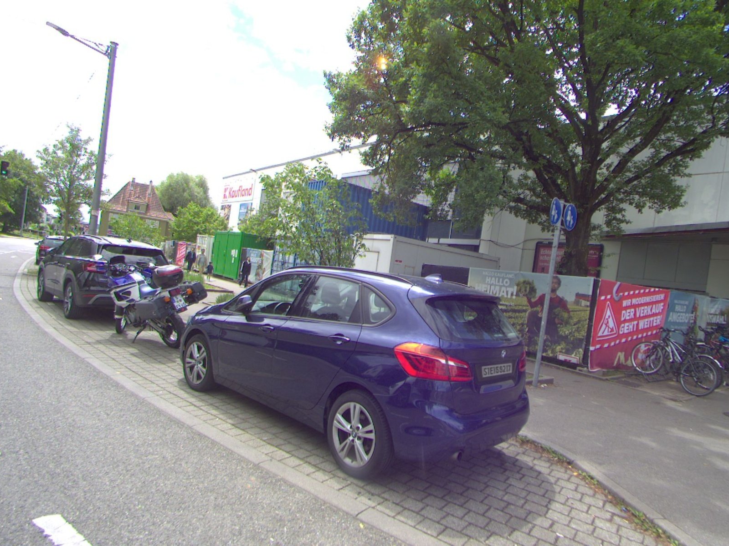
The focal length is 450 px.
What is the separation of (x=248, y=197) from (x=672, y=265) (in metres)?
43.7

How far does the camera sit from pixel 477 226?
33.8 ft

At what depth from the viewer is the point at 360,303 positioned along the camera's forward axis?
379cm

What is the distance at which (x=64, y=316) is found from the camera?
9458 mm

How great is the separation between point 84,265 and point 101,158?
10934 millimetres

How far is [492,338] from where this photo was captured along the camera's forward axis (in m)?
3.61

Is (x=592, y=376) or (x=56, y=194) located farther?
(x=56, y=194)

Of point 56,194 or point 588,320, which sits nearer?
point 588,320

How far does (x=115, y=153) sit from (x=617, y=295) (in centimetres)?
2008

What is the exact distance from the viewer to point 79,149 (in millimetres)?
19460

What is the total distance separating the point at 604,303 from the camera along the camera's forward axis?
31.0 feet

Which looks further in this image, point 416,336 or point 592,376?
point 592,376

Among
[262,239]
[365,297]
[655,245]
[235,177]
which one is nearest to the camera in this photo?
[365,297]

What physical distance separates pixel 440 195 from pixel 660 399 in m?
17.2

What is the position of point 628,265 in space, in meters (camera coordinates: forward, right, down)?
(20.70, 12.59, -0.33)

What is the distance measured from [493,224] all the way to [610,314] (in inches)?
580

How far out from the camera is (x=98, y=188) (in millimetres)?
17917

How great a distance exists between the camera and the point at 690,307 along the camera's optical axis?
12.2m

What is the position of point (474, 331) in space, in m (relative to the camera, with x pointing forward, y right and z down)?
(3.86, 0.97, 0.49)

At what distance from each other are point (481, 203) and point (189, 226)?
4460 centimetres

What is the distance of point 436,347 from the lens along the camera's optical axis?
3178 mm

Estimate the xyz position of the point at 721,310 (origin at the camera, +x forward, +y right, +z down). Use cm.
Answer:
(1409, 1177, 121)

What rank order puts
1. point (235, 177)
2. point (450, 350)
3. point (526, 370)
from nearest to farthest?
1. point (450, 350)
2. point (526, 370)
3. point (235, 177)
